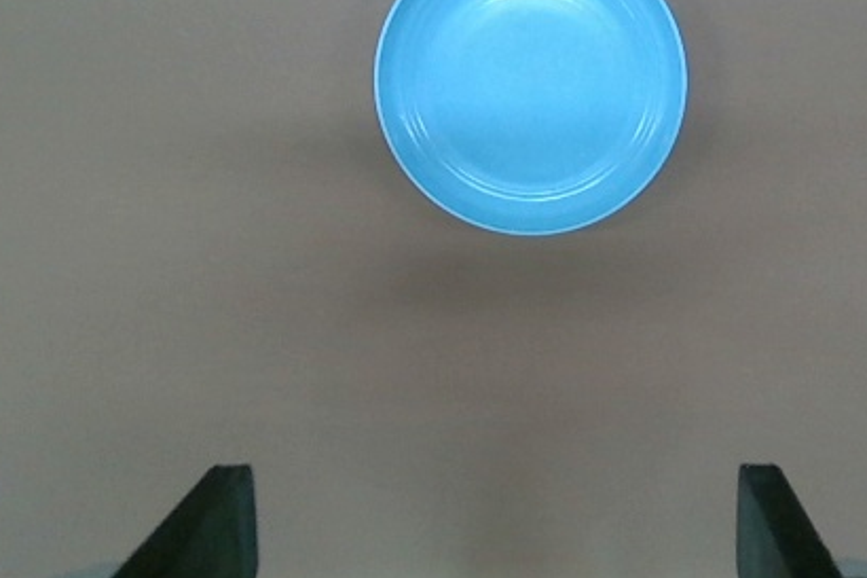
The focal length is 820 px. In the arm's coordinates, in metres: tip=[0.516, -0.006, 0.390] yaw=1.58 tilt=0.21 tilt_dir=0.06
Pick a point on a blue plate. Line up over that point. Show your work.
Blue plate: at (531, 79)
Where the gripper would land: (526, 93)
Gap right in the image: about 0.003 m
Gap up in the image: about 0.009 m
Image right, in the arm's axes = (cos(yaw), sin(yaw)) = (cos(1.58), sin(1.58)) = (-0.009, 1.000)
Image up, in the arm's axes = (-sin(yaw), cos(yaw)) = (-1.000, -0.009)
Move = gap right * image right + gap up * image up = 0.003 * (-0.009, 1.000) + 0.009 * (-1.000, -0.009) = (-0.009, 0.003) m
New position = tip + move = (0.516, -0.006) + (-0.009, 0.003) = (0.507, -0.003) m
Distance to move = sqrt((-0.009)^2 + 0.003^2) = 0.009 m
Already lined up (within 0.02 m)? 0.009 < 0.02, so yes
